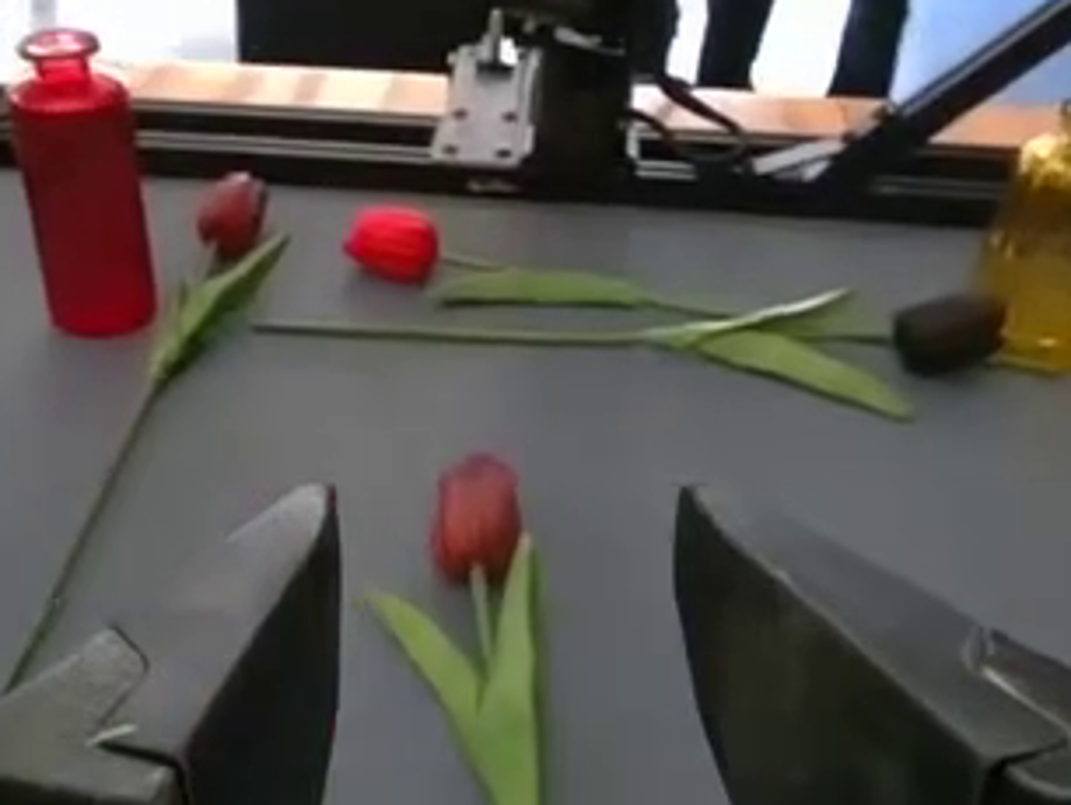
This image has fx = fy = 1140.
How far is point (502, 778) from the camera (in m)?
0.320
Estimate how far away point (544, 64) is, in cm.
62.5
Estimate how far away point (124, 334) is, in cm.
53.0
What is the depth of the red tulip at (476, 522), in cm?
40.7
